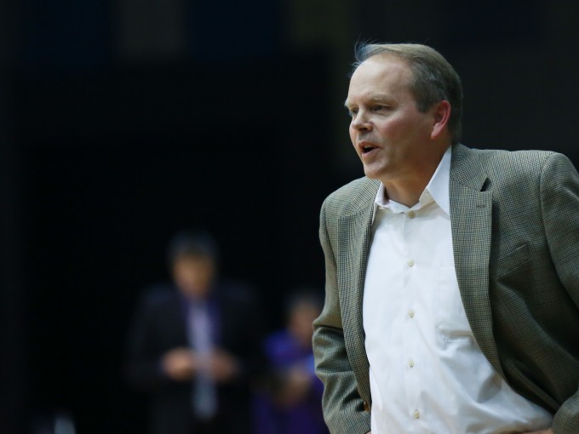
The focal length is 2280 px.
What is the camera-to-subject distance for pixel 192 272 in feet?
45.8

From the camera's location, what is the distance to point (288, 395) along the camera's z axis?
15.9 meters

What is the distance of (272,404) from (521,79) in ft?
10.8

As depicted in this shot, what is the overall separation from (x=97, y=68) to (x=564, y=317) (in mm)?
14745

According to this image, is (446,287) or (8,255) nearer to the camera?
(446,287)

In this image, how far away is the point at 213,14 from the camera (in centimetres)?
1940

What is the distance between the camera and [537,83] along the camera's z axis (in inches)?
683

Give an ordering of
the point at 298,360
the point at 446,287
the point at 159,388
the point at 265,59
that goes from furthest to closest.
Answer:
the point at 265,59 > the point at 298,360 > the point at 159,388 > the point at 446,287

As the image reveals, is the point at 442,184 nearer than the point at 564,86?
Yes

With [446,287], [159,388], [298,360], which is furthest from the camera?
[298,360]

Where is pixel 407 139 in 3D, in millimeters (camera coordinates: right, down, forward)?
(280, -183, 5403)

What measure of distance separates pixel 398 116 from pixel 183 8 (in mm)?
14182

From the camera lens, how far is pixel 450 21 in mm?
17737

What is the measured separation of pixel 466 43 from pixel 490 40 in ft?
0.61

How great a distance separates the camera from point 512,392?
5143 mm

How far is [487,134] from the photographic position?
1726cm

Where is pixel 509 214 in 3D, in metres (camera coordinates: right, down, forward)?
(0.50, -0.01, 5.21)

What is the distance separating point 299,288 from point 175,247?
1266 mm

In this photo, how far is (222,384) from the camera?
13756 millimetres

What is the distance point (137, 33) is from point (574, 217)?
14663 millimetres

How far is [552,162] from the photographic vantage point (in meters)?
5.16

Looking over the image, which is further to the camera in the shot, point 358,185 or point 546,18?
point 546,18

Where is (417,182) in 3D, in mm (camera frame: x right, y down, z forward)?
(309, -83, 5485)
